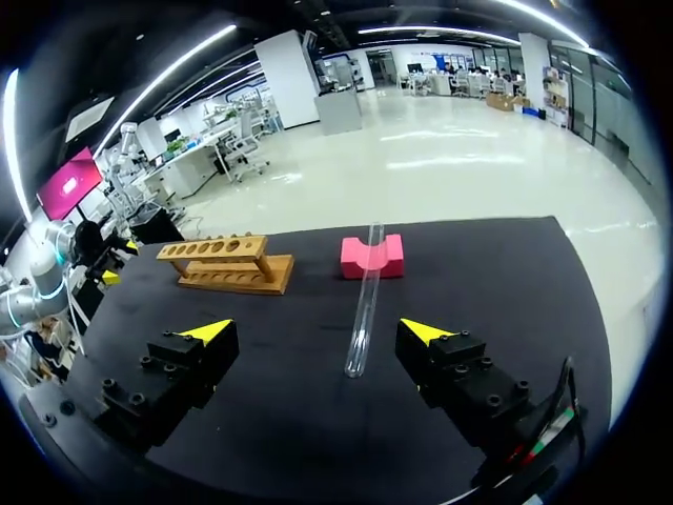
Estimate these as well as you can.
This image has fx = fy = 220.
Work out how far the pink block at 393,257 is from the camera's viewpoint. Give it in m.
~0.26 m

Checking: how far is the test tube at 365,303 from my camera right now, in m?
~0.26 m

Along the viewing direction, how far away is the spot at 252,68, in m?
~4.35 m

